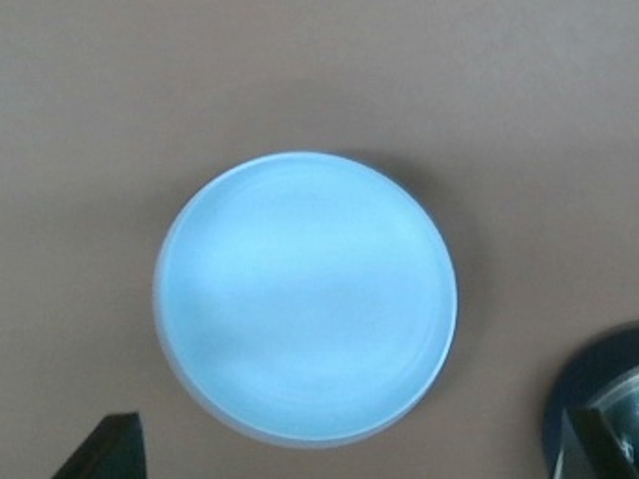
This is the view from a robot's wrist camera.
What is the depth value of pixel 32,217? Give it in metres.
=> Roughly 0.516 metres.
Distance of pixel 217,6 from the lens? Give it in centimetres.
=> It's 46.4 centimetres away.
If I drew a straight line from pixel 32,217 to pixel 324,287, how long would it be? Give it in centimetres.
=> Roughly 21.1 centimetres.
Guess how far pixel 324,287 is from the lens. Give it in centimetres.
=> 47.3 centimetres, roughly.
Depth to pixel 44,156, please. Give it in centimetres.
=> Maybe 50.6 centimetres.
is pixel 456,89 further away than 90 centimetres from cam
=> nope
